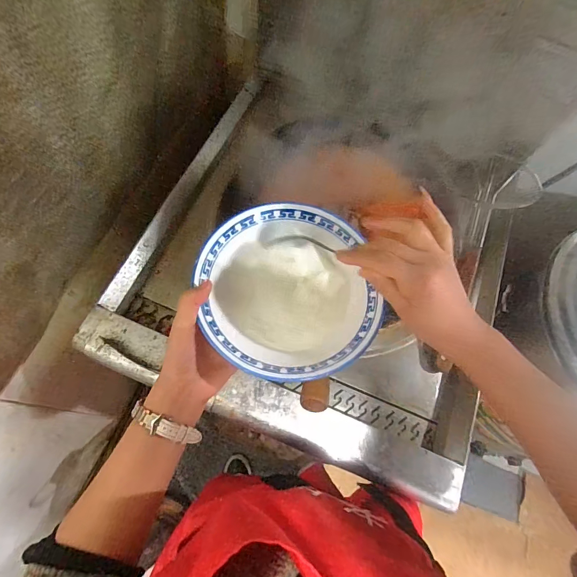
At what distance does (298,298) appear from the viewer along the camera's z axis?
413 millimetres

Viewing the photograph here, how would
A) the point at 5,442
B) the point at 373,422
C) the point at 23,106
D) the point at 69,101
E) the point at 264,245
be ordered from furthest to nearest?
the point at 5,442
the point at 373,422
the point at 69,101
the point at 23,106
the point at 264,245

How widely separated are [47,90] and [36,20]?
3.30 inches

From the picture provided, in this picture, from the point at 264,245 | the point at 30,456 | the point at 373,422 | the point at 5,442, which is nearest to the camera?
the point at 264,245

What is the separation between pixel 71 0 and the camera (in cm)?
50.3

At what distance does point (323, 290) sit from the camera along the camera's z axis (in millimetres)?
414

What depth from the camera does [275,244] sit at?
421 millimetres

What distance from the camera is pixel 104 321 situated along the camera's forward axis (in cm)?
63.8

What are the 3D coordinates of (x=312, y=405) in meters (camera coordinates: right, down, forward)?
(0.029, 0.145, 0.449)

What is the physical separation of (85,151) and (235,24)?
0.54 meters

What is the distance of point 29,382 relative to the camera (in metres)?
0.73

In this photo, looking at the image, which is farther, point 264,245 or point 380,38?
point 380,38

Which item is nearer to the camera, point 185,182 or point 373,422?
point 373,422

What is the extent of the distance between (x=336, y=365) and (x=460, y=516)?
1.37 metres

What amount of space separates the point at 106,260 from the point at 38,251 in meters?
0.22

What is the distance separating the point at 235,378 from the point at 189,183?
0.43m

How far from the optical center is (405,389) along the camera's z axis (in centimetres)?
70.4

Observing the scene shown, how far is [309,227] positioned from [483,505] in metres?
1.41

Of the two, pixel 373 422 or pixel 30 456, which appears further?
pixel 30 456

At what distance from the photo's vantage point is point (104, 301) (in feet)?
2.19

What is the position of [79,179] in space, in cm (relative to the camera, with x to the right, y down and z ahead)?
(-37.5, -19.5, 65.1)

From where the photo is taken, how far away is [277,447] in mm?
599

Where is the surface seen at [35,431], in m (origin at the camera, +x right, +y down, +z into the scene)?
(-0.580, 0.327, 0.833)
